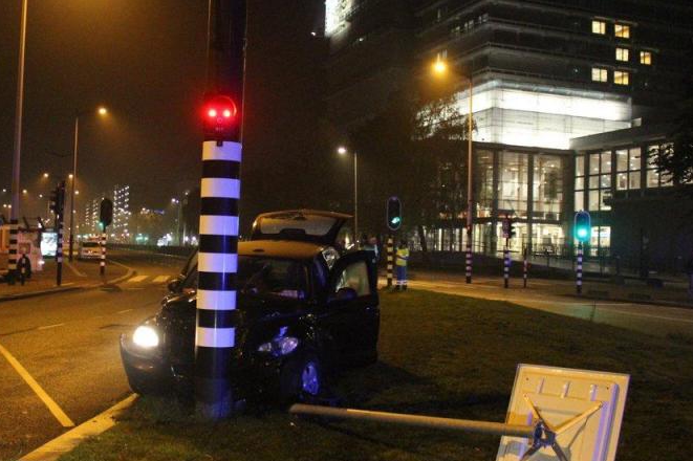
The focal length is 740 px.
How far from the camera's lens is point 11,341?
11.5 m

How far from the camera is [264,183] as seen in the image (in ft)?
223

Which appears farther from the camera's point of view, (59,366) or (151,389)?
(59,366)

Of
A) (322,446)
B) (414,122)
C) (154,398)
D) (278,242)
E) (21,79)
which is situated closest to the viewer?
(322,446)

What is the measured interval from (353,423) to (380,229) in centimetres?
4318

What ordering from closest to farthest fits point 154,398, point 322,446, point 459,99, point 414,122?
point 322,446 → point 154,398 → point 414,122 → point 459,99

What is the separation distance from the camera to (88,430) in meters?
6.12

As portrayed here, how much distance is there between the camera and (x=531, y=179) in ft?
213

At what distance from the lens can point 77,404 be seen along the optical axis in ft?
24.1

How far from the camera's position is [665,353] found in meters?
10.7

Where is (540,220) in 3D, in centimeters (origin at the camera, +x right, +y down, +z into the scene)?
(1656, -87, 6437)

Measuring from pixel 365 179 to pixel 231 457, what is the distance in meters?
46.9

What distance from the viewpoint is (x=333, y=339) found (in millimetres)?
7919

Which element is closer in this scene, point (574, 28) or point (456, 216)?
point (456, 216)

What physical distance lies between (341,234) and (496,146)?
2089 inches

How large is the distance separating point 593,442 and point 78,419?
183 inches

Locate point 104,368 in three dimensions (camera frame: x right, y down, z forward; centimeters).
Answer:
(-313, 178, 936)

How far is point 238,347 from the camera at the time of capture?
666 cm

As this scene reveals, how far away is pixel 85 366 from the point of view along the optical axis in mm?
9487

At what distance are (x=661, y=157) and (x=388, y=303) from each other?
775 inches

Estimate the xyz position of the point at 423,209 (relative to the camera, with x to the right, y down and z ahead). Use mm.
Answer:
(5047, -1433, 49346)

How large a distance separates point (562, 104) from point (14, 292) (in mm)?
58985
